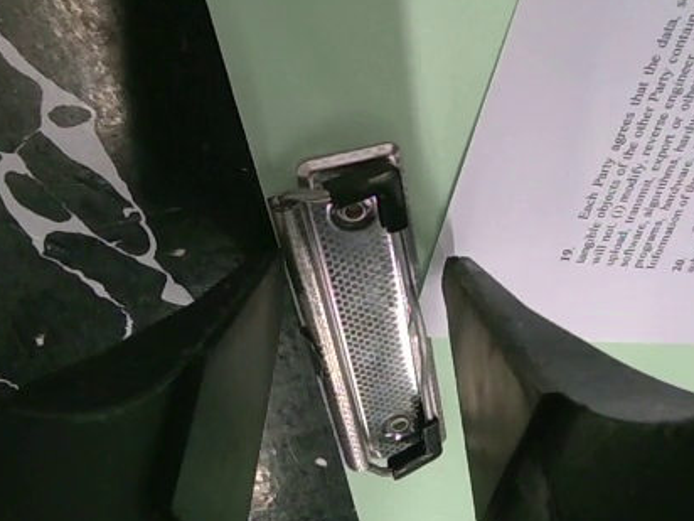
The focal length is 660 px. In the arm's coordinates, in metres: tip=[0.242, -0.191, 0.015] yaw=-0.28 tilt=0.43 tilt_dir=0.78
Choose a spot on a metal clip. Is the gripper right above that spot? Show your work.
Metal clip: pixel (342, 223)
Spot straight below the gripper: (361, 271)
Offset right in the picture ≈ -0.004 m
Offset up in the picture ≈ 0.013 m
Picture right, in the arm's axes = (cos(yaw), sin(yaw)) = (cos(-0.28), sin(-0.28)) = (0.961, -0.276)
Picture up, in the arm's axes = (-sin(yaw), cos(yaw)) = (0.276, 0.961)
Move = offset right · picture right + offset up · picture up = -0.004 · (0.961, -0.276) + 0.013 · (0.276, 0.961) = (0.000, 0.014) m
New position = tip + move = (0.242, -0.191) + (0.000, 0.014) = (0.242, -0.177) m
Length of the move = √(0.000² + 0.014²) = 0.014 m
Lined up (within 0.02 m)? 0.014 < 0.02, so yes
